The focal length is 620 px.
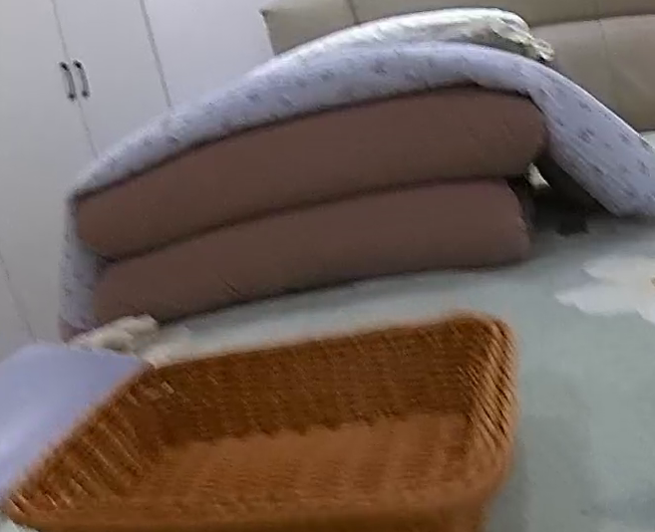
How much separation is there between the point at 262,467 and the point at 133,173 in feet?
1.815

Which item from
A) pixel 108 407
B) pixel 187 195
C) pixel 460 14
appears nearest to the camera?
pixel 108 407

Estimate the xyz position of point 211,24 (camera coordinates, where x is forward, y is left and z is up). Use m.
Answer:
(2.083, 0.428, 0.891)

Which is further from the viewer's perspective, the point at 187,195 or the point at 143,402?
the point at 187,195

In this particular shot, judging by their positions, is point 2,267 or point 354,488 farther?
point 2,267

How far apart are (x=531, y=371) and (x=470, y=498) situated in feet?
0.742

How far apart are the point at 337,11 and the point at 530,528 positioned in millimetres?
1743

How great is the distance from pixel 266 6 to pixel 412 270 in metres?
1.441

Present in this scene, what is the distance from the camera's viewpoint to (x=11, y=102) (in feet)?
5.037

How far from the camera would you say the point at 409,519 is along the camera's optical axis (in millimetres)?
218

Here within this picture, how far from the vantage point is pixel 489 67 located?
664mm

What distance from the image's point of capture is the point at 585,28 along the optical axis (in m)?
1.515

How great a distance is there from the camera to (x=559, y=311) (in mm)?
512

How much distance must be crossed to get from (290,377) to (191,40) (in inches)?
78.91

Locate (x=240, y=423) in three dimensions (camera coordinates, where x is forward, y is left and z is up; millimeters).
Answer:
(425, 63, -110)

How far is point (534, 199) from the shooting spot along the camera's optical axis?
98.8 centimetres

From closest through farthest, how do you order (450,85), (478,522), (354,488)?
(478,522), (354,488), (450,85)

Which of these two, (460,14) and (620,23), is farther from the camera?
(620,23)

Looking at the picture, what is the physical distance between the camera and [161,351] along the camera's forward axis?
72.5 centimetres

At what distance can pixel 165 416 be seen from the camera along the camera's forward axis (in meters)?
0.446

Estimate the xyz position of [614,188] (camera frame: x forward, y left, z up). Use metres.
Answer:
(0.680, -0.337, 0.107)

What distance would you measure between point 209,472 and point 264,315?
0.359 metres

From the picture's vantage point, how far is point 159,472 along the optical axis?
0.403 m
